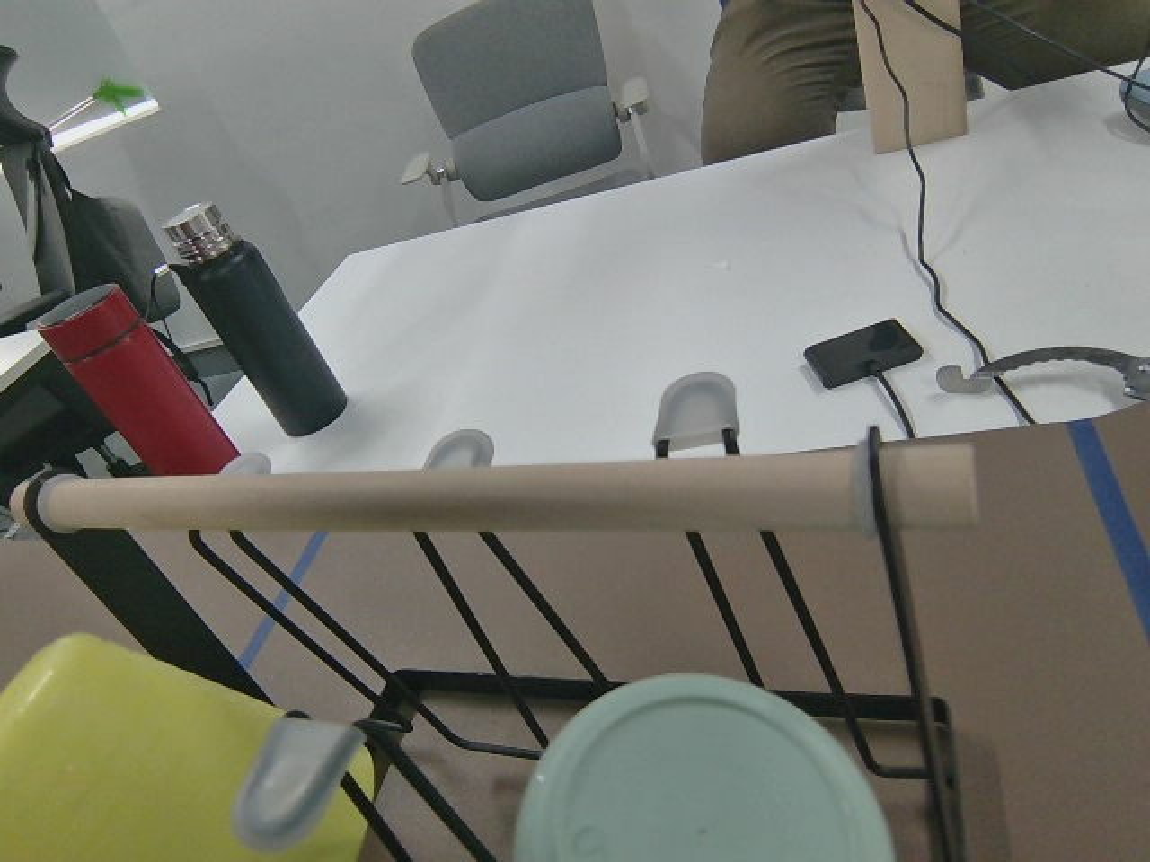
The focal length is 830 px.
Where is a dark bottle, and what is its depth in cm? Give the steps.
Location: (225, 273)
Opposite edges: (183, 210), (326, 424)
Apparent span = sqrt((326 - 183)^2 + (424 - 210)^2) = 257 px
Physical span: about 23.1 cm
Depth = focal length * physical span / apparent span = 830 * 23.1 / 257 = 74.6 cm
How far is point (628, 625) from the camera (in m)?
0.367
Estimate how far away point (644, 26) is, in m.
2.059
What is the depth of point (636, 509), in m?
0.161
